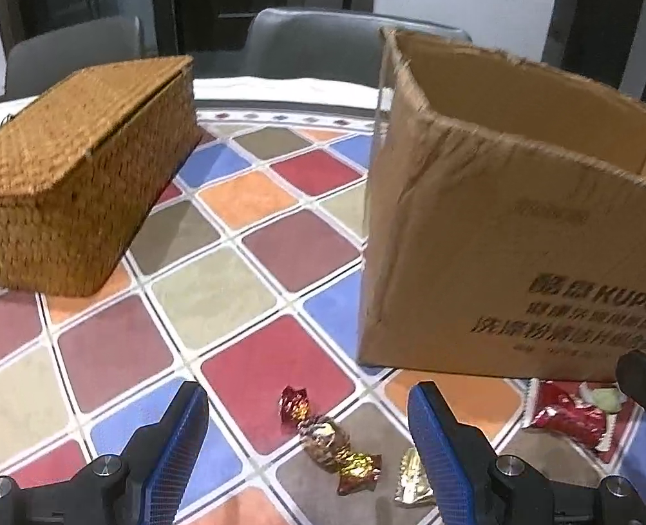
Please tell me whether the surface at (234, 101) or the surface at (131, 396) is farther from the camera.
The surface at (234, 101)
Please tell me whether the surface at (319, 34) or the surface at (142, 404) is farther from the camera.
The surface at (319, 34)
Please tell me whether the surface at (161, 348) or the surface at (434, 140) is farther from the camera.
The surface at (161, 348)
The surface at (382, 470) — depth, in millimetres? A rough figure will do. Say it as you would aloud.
One hundred seventy-seven millimetres
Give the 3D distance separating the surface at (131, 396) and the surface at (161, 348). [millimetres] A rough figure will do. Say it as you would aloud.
Thirty-six millimetres
